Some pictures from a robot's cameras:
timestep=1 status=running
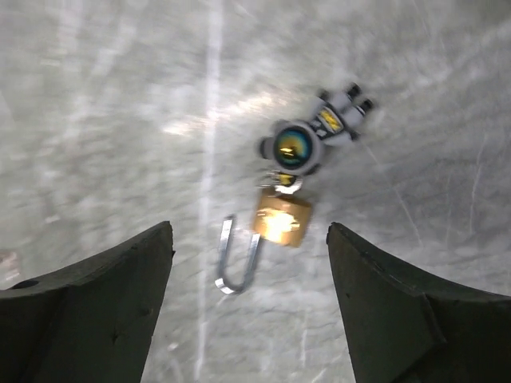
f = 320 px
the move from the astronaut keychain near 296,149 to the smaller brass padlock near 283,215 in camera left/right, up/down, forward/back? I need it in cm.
left by 0.5 cm, down by 3.4 cm, forward by 2.0 cm

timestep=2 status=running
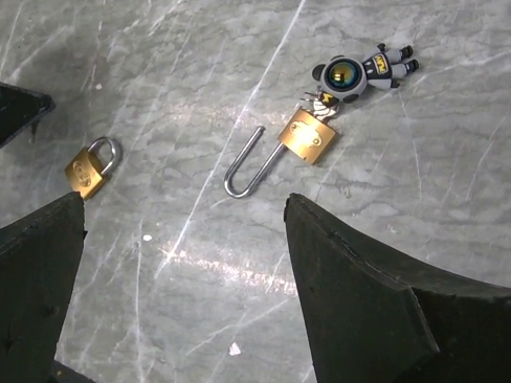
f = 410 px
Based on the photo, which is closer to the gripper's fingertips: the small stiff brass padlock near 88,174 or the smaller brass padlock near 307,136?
the smaller brass padlock

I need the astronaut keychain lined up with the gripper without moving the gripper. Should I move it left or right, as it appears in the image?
left

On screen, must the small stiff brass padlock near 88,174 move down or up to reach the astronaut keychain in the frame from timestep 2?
up

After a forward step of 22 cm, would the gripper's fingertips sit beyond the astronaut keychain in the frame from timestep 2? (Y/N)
Y

